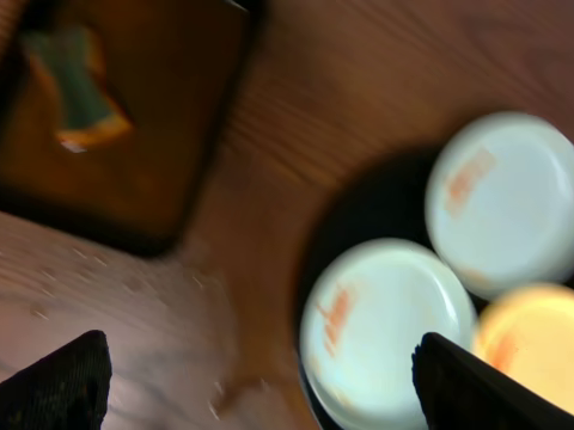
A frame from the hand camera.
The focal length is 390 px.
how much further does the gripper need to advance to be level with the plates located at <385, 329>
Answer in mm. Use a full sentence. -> The plates located at <385, 329> lies ahead of the gripper tips, along the gripper axis, by 235 millimetres.
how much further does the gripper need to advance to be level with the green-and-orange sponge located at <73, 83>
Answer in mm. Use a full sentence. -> The green-and-orange sponge located at <73, 83> lies ahead of the gripper tips, along the gripper axis, by 272 millimetres.
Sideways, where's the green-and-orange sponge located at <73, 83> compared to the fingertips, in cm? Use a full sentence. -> Measured sideways from the fingers, the position of the green-and-orange sponge located at <73, 83> is 16.1 centimetres left.
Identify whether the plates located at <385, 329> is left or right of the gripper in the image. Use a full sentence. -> To center on the plates located at <385, 329>, the arm must translate right.
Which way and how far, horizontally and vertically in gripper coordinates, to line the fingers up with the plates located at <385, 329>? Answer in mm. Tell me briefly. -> It's 125 millimetres right and 206 millimetres down.
